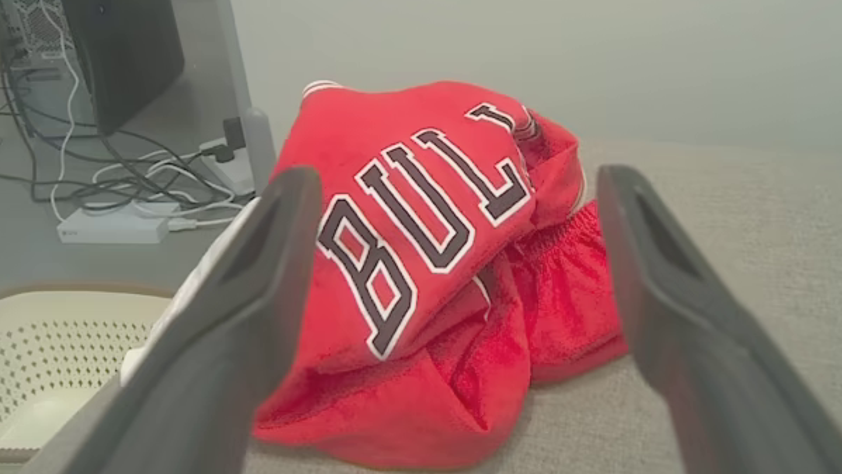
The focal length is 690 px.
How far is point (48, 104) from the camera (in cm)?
155.8
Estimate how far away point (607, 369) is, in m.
0.293
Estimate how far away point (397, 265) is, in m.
0.272
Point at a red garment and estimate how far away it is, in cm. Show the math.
Location: (461, 297)
Opposite edges: (433, 467), (465, 84)
Apparent size = √((465 - 433)² + (467 - 84)²) = 384 px
Real size ≈ 16.9 cm
Distance from the camera = focal length · real size / apparent size = 690 · 16.9 / 384 = 30.4 cm
